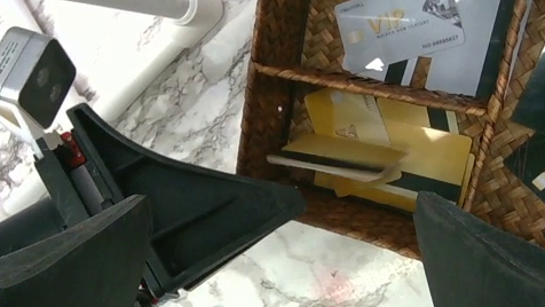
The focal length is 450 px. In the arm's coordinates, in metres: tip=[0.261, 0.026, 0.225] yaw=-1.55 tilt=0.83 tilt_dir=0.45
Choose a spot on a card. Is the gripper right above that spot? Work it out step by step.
Card: pixel (409, 20)
Spot straight below the gripper: (407, 135)
Error right in the picture ≈ 0.000 m
Error up in the picture ≈ 0.083 m
Picture right, in the arm's axes = (cos(yaw), sin(yaw)) = (cos(-1.55), sin(-1.55)) = (0.021, -1.000)
Picture up, in the arm's axes = (-sin(yaw), cos(yaw)) = (1.000, 0.021)
Move = error right · picture right + error up · picture up = 0.000 · (0.021, -1.000) + 0.083 · (1.000, 0.021) = (0.083, 0.002) m
Goal = tip + move = (0.261, 0.026) + (0.083, 0.002) = (0.344, 0.028) m
Length of the move = √(0.083² + 0.002²) = 0.083 m
Lined up (within 0.02 m)? 0.083 ≥ 0.02, so no
